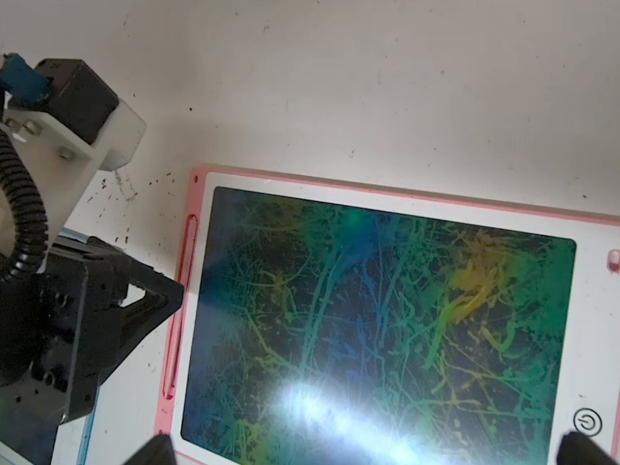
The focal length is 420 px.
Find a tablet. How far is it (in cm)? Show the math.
Location: (396, 336)
Edges: (165, 356), (618, 417)
Span in pixels = sqrt((618 - 165)^2 + (417 - 356)^2) = 457 px
Physical span: about 28.0 cm
Distance from the camera = focal length * physical span / span in pixels = 420 * 28.0 / 457 = 25.7 cm
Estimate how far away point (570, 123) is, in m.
0.223
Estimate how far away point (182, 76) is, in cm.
31.4
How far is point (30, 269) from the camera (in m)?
0.178
